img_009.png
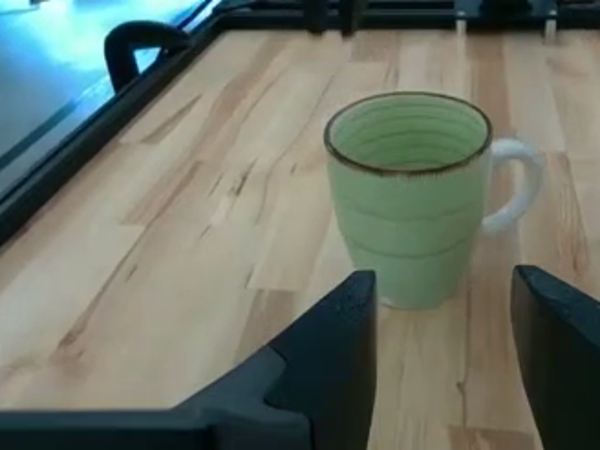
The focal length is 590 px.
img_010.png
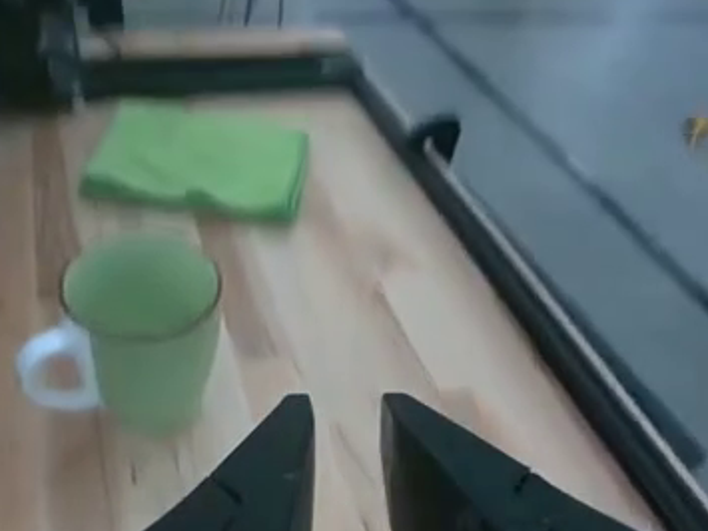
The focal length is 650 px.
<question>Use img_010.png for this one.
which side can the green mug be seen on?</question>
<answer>left</answer>
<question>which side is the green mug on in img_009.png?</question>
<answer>right</answer>
